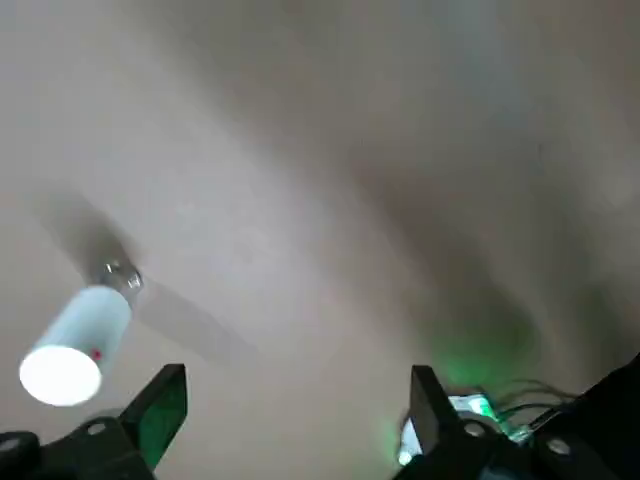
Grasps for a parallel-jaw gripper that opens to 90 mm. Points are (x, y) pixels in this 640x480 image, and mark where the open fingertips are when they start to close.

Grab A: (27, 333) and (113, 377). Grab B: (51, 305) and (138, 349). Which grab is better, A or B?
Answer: A

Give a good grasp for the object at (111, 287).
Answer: [[24, 337], [118, 371]]

